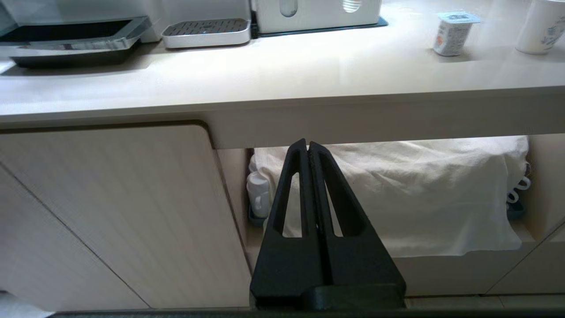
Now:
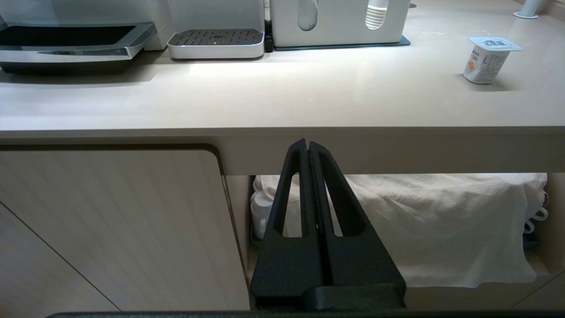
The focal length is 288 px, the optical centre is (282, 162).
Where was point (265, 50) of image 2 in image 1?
[252, 37]
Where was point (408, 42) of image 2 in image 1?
[386, 23]
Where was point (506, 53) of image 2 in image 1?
[469, 25]
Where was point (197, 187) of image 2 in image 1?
[192, 160]
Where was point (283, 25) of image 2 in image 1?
[267, 13]
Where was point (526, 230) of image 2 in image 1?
[510, 200]
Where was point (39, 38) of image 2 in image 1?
[46, 34]
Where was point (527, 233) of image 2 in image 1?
[511, 202]
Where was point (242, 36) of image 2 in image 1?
[230, 25]
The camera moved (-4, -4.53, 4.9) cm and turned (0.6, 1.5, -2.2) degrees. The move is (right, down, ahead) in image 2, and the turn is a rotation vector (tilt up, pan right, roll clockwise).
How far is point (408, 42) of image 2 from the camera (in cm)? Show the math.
Match in image 1: (386, 23)
Lens distortion: small
Without the rotation = (386, 23) rotated by (-0.6, -1.5, 2.2) degrees = (382, 32)
Disparity in x = 382 - 408 = -26 px
Pixels from centre = 382 - 282 = 100 px
Depth = (focal length * move right - pixels from centre * move ahead) / disparity = (288 * (-4) - 100 * 4.9) / (-26) = (-1152 - 490) / (-26) = -1642 / (-26) = 63.2 cm
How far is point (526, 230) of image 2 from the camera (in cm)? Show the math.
Match in image 1: (510, 200)
Lens distortion: small
Without the rotation = (510, 200) rotated by (-0.6, -1.5, 2.2) degrees = (497, 211)
Disparity in x = 497 - 526 = -29 px
Pixels from centre = 497 - 282 = 215 px
Depth = (focal length * move right - pixels from centre * move ahead) / disparity = (288 * (-4) - 215 * 4.9) / (-29) = (-1152 - 1053.5) / (-29) = -2205.5 / (-29) = 76.1 cm
